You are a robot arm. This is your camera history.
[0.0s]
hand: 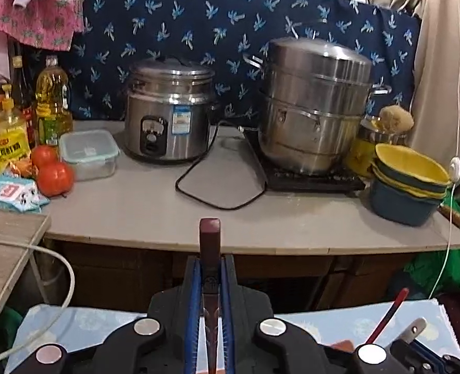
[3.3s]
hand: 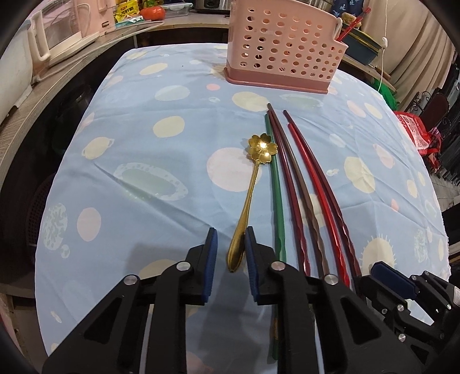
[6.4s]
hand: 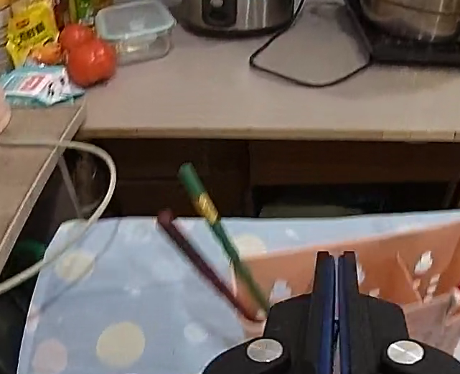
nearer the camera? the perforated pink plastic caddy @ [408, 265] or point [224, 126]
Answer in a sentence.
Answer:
Of point [224, 126] and the perforated pink plastic caddy @ [408, 265], the one nearer the lens is the perforated pink plastic caddy @ [408, 265].
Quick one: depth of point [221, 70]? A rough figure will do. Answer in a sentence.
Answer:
The photo places point [221, 70] at a depth of 76cm.
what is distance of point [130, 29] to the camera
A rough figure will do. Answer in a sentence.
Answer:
From the viewpoint of this photo, point [130, 29] is 77cm away.
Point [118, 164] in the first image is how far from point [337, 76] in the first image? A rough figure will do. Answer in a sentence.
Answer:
The real-world distance between point [337, 76] in the first image and point [118, 164] in the first image is approximately 60cm.
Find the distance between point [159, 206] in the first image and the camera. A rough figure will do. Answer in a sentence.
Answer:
From where the picture was taken, point [159, 206] in the first image is about 69cm away.
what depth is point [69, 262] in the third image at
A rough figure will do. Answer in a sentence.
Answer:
The camera depth at point [69, 262] in the third image is 49cm.
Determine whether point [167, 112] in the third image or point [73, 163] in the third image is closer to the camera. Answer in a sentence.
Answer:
Depth-wise, of point [167, 112] in the third image and point [73, 163] in the third image, the nearer is point [167, 112] in the third image.
